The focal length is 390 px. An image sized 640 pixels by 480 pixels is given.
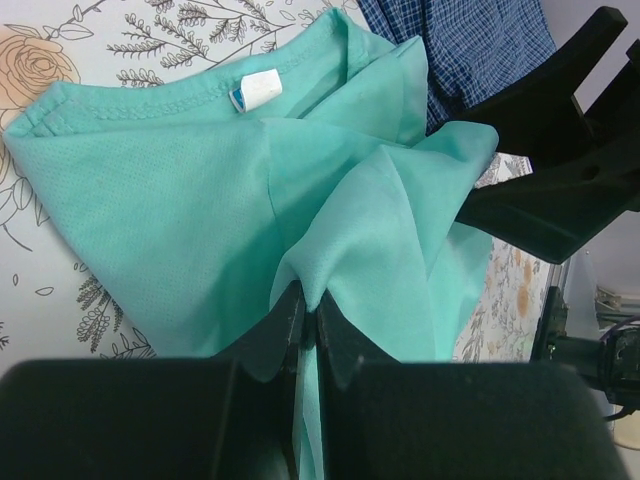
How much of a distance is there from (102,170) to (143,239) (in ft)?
0.10

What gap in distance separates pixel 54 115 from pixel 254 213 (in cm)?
8.6

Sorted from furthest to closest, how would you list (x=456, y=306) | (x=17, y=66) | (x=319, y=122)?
(x=456, y=306) > (x=319, y=122) > (x=17, y=66)

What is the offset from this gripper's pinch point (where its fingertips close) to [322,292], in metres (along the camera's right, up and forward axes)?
(0.005, 0.002, -0.022)

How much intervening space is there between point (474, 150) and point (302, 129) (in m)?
0.11

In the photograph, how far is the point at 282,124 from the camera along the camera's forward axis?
7.67 inches

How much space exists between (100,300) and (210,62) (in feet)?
0.40

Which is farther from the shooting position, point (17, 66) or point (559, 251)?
point (559, 251)

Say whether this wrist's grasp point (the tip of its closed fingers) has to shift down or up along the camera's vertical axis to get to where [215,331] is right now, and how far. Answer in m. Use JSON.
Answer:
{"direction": "down", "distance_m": 0.020}

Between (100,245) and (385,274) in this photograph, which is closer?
(100,245)

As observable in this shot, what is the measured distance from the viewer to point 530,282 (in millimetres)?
500

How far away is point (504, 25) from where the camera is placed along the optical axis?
1.322ft

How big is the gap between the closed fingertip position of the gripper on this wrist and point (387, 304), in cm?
4.5

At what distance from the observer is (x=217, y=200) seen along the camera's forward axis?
174 mm

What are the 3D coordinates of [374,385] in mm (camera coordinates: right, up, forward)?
(5, -11, 32)

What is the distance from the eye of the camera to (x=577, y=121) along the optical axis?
24.5cm

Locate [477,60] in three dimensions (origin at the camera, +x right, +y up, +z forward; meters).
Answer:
(0.145, 0.160, 0.340)

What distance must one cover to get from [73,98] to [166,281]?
7.7 centimetres

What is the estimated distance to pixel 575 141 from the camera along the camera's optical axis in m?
0.25

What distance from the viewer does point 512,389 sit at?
0.103 ft

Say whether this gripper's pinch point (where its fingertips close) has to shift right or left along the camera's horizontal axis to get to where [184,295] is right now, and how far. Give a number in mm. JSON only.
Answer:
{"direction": "left", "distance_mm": 52}

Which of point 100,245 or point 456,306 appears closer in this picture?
point 100,245

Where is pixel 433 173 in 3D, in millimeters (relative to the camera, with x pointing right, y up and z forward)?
(66, 38, 214)

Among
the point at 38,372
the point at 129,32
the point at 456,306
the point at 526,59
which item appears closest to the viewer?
the point at 38,372

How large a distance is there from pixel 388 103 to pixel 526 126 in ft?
0.33

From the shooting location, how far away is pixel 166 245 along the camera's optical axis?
161 mm

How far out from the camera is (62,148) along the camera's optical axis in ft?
0.45
